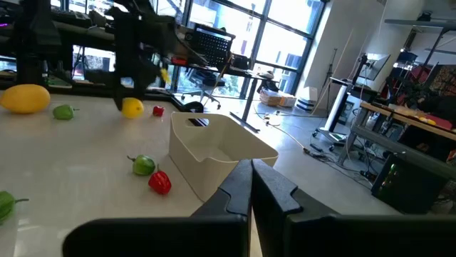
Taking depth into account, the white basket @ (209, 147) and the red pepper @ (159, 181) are 19.7 centimeters apart.
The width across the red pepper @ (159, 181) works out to 3.5 centimeters.
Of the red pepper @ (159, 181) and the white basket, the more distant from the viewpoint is the white basket.
